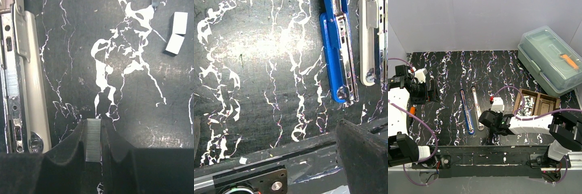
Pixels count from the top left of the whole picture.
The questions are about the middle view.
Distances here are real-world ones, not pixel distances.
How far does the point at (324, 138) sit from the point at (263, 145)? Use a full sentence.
A straight line from the point at (263, 145) to the point at (324, 138) would be 11.9 cm long.
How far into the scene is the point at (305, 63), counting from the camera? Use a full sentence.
From the look of it, the point at (305, 63) is 34.4 cm from the camera.
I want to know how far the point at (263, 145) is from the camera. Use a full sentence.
In camera coordinates, the point at (263, 145) has a depth of 37.8 cm.
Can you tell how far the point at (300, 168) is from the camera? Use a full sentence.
Along the camera's viewing axis, the point at (300, 168) is 44.2 cm out.
